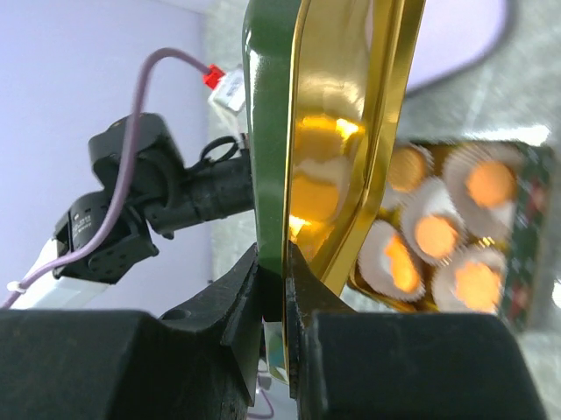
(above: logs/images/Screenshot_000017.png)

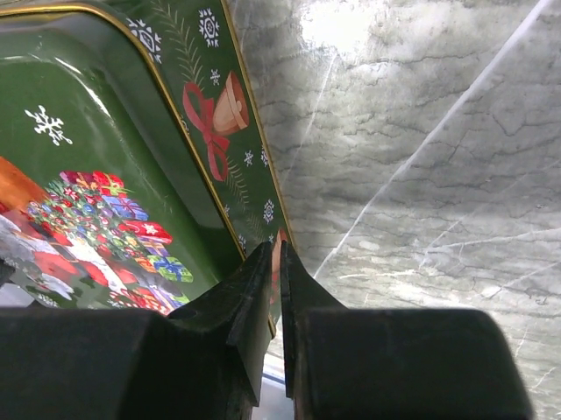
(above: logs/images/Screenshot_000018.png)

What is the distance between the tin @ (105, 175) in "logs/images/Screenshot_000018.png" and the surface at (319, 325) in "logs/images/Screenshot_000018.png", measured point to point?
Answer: 8.7 centimeters
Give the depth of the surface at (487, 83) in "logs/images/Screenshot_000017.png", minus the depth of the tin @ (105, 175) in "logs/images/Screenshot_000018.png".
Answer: 20.7 centimeters
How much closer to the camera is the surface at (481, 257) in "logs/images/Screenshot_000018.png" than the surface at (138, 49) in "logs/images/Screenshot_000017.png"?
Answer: 66.4 centimeters
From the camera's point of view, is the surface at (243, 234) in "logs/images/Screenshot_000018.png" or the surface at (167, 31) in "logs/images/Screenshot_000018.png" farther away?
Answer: the surface at (243, 234) in "logs/images/Screenshot_000018.png"
